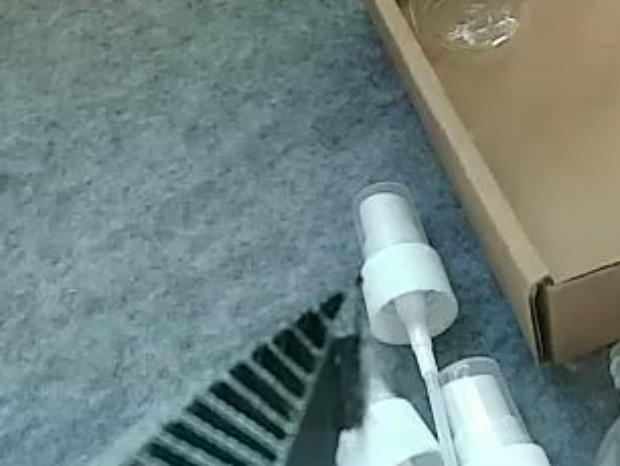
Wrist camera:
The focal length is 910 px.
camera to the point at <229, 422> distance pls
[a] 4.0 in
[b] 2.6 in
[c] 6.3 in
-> [a] 4.0 in
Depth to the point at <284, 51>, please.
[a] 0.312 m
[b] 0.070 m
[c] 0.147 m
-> [a] 0.312 m
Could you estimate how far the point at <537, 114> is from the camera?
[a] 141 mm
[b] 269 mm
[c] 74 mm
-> [b] 269 mm
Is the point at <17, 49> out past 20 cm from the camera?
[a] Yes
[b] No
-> [a] Yes
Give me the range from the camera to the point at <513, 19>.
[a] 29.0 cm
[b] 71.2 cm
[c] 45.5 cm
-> [a] 29.0 cm
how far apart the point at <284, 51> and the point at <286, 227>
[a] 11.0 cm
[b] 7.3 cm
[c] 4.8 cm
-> [b] 7.3 cm
